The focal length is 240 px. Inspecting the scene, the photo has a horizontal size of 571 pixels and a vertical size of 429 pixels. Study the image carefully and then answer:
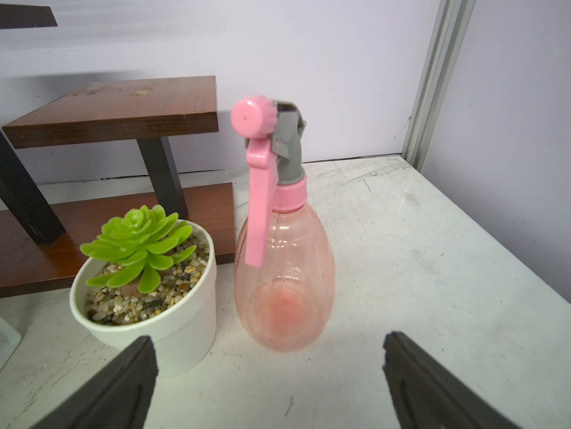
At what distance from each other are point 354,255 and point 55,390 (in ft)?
0.973

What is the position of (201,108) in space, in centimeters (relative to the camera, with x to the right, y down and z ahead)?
(-6.7, -7.8, 18.4)

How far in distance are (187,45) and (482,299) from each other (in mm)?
463

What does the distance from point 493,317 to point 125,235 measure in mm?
313

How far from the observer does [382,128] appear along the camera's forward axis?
18.14 inches

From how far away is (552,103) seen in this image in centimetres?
27.8

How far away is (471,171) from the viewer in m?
0.383

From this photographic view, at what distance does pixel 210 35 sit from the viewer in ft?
1.098

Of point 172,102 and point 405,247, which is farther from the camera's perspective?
point 405,247

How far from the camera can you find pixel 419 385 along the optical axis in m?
0.077

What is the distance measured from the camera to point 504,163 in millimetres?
334

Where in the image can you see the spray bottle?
(283, 283)

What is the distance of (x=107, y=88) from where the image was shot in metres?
0.236

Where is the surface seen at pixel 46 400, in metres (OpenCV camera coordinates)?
(-0.183, 0.133, 0.172)

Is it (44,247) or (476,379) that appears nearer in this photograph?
(476,379)

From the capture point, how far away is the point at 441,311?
9.43 inches

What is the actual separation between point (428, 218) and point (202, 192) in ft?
1.066

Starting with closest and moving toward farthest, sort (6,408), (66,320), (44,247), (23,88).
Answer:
(6,408) → (66,320) → (44,247) → (23,88)
